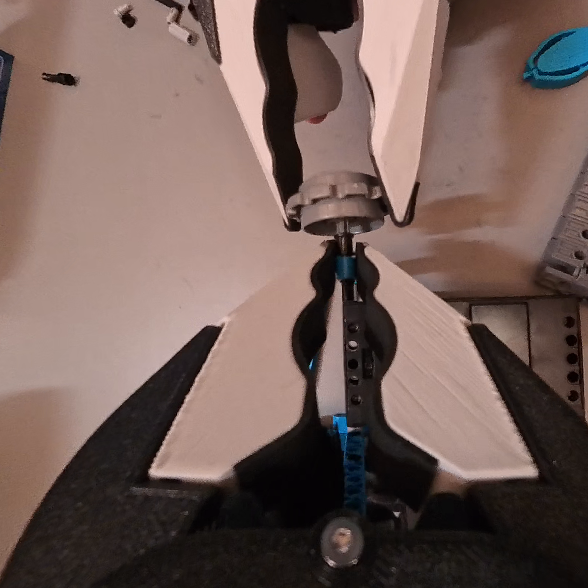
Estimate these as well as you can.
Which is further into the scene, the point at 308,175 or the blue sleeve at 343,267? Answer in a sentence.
Looking at the point at 308,175 and the blue sleeve at 343,267, the one further back is the point at 308,175.
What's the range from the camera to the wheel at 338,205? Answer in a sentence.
The wheel at 338,205 appears at a camera distance of 13.2 centimeters.
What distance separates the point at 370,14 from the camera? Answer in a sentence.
The distance between the camera and the point at 370,14 comes out to 10.9 centimeters.
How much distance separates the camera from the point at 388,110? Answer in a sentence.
The point at 388,110 is at a depth of 11.3 centimeters.
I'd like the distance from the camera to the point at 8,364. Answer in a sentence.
The image puts the point at 8,364 at a depth of 29.5 centimeters.
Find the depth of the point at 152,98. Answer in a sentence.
The distance between the lens and the point at 152,98 is 27.0 centimeters.
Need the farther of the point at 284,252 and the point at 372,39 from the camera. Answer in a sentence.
Of the point at 284,252 and the point at 372,39, the one sitting further away is the point at 284,252.
